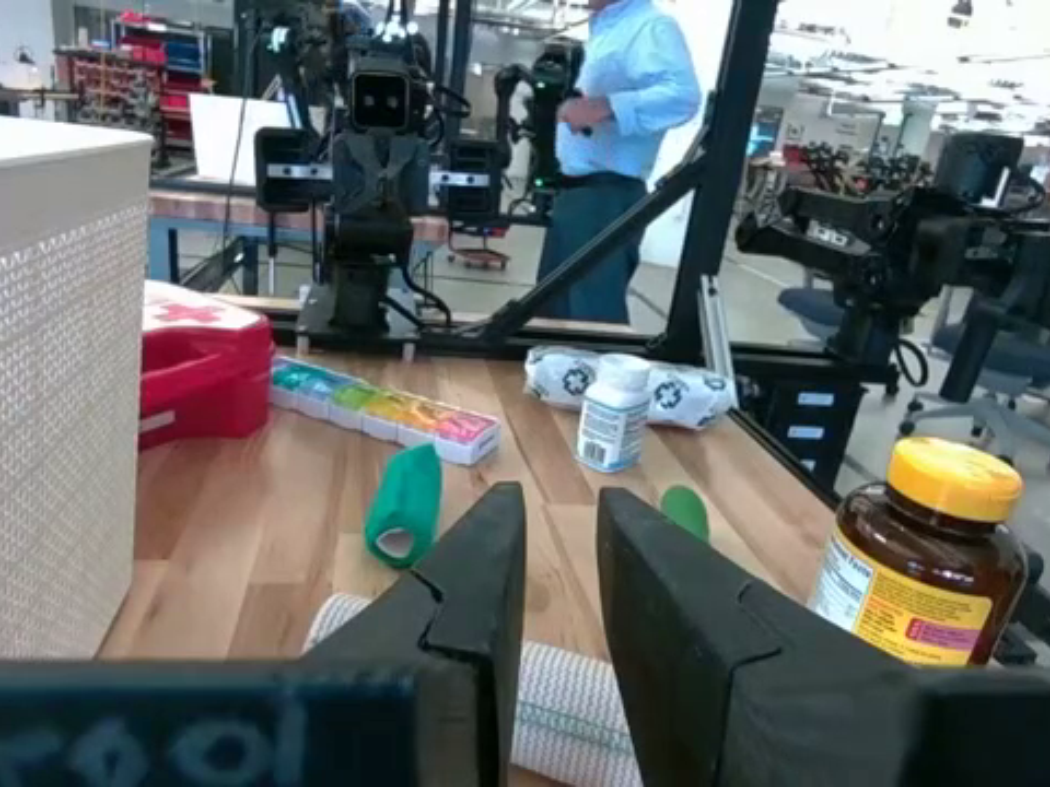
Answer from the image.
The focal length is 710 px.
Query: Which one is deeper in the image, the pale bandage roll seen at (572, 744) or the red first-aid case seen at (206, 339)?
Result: That would be the red first-aid case.
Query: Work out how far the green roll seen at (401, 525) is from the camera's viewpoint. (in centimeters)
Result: 41.6 cm or so.
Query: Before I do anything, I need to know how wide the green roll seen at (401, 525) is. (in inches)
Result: Somewhere near 1.6 in.
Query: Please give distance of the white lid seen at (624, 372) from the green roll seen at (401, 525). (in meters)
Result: 0.225 m
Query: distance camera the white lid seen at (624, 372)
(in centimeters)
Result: I'd say 55.1 cm.
